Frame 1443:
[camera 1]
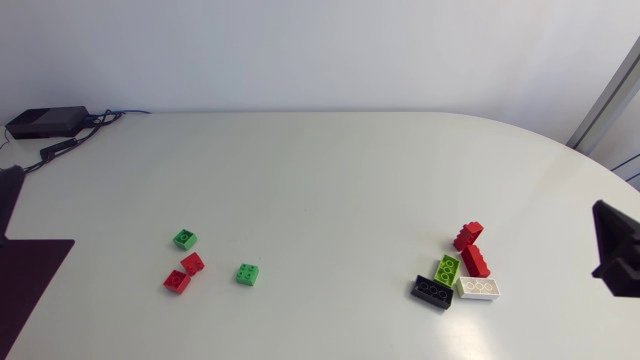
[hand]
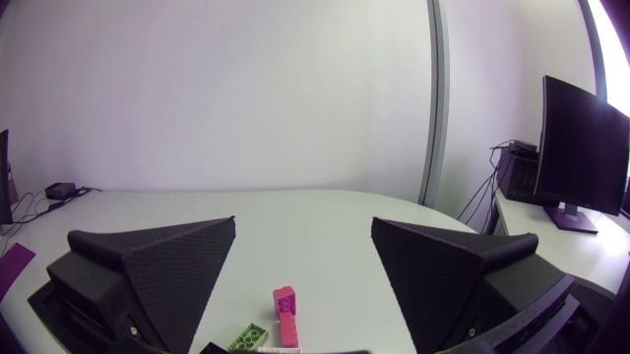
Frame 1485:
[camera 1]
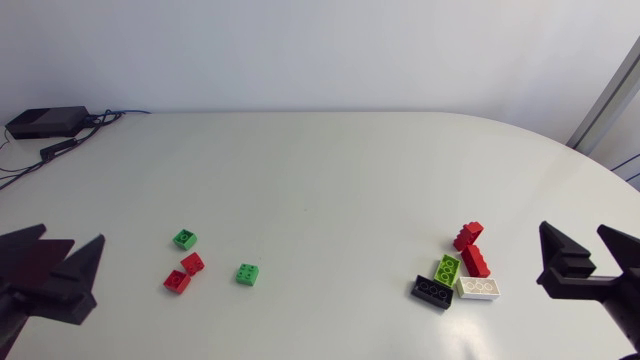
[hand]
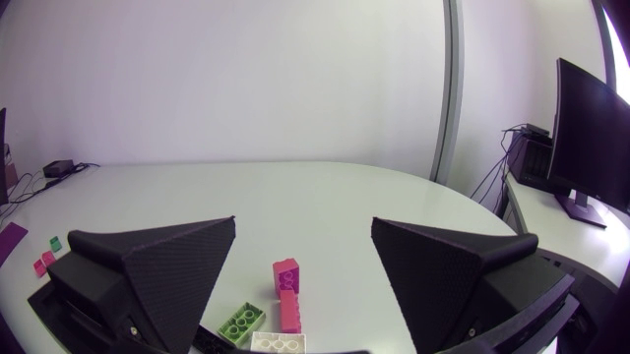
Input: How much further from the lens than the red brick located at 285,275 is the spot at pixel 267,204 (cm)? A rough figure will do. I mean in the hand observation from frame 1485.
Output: 27
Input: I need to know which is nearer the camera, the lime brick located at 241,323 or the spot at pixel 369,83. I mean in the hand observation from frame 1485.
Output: lime brick located at 241,323
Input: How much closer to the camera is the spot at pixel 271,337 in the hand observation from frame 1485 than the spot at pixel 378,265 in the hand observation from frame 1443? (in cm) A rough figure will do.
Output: 23
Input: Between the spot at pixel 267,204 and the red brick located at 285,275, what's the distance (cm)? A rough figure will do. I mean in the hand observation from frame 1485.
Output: 28
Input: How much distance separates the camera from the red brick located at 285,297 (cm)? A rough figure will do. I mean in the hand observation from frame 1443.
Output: 31
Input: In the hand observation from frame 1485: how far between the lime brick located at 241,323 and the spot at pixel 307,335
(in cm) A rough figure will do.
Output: 9
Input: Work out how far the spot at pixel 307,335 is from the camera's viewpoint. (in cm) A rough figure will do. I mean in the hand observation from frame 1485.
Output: 23
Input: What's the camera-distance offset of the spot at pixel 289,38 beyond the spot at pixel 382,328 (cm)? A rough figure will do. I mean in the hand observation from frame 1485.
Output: 46
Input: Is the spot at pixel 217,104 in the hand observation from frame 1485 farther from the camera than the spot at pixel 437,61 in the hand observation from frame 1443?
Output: yes
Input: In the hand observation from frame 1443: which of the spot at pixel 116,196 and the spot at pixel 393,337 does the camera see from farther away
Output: spot at pixel 116,196
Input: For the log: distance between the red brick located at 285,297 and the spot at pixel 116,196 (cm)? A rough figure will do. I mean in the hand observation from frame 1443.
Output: 92
